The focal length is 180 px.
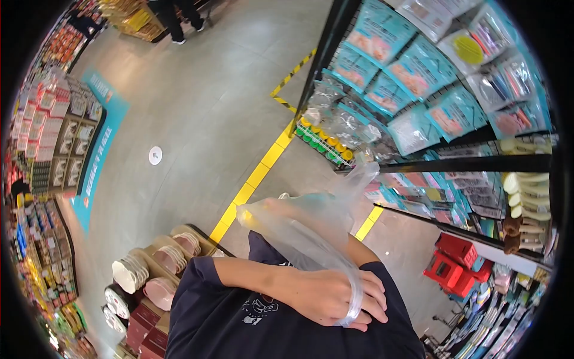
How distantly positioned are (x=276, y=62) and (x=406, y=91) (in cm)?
153.2

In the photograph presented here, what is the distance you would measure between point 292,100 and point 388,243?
1.72 metres

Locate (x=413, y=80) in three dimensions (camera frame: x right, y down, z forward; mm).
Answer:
(320, -263, 311)

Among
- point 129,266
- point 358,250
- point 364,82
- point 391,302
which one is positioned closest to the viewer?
point 391,302

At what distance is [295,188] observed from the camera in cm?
157.3

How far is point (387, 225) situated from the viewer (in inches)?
64.46

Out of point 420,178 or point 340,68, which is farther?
point 420,178

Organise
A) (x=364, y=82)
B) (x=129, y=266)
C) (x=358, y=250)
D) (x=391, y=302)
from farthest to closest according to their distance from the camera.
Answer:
(x=129, y=266) → (x=364, y=82) → (x=358, y=250) → (x=391, y=302)

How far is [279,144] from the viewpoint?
5.072ft

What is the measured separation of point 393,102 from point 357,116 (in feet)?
0.48

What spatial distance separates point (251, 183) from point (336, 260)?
1362mm

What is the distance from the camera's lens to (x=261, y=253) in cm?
46.8

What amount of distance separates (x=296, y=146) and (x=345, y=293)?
144.5cm

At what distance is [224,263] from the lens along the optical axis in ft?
0.99

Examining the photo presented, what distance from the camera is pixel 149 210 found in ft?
5.15

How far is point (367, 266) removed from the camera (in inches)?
13.58

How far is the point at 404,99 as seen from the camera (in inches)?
17.22

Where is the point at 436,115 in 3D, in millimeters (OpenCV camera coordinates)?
(421, -198, 350)

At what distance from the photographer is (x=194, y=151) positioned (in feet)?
4.98

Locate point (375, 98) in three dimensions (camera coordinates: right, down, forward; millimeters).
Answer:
(308, -297, 512)

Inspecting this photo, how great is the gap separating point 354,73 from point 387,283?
584 millimetres

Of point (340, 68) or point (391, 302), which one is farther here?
point (340, 68)

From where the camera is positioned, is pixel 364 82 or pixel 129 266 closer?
pixel 364 82
